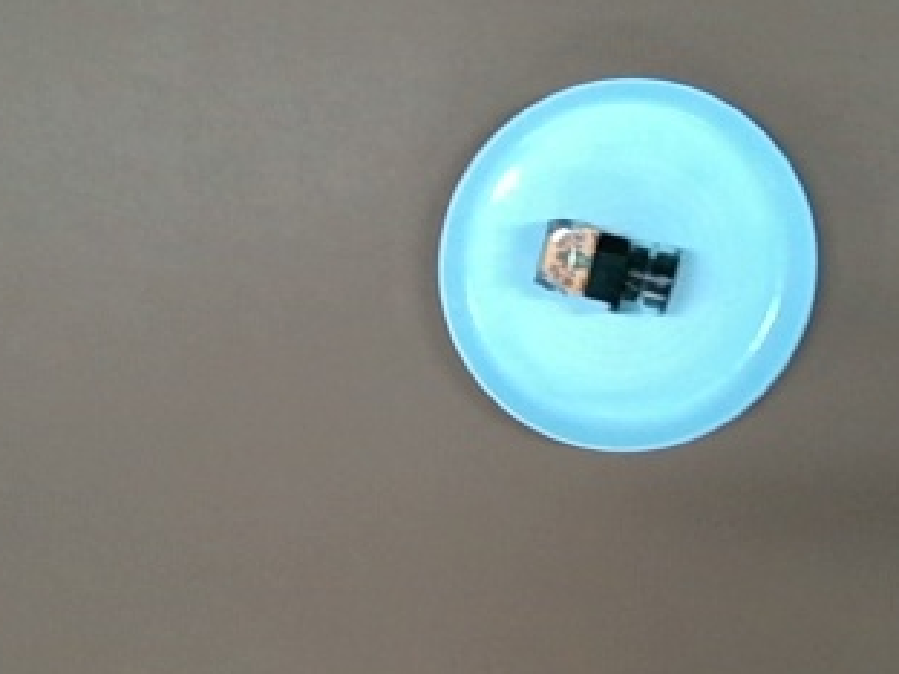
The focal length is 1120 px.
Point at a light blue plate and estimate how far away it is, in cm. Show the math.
Pixel: (632, 156)
Edges: (439, 264), (816, 264)
Size in pixels = 816 − 439 = 377 px
Physical size ≈ 18.6 cm
Depth = focal length × physical size / size in pixels = 1120 × 18.6 / 377 = 55.3 cm
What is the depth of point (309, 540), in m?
0.628
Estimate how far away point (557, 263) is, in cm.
54.6
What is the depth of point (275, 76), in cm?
58.1
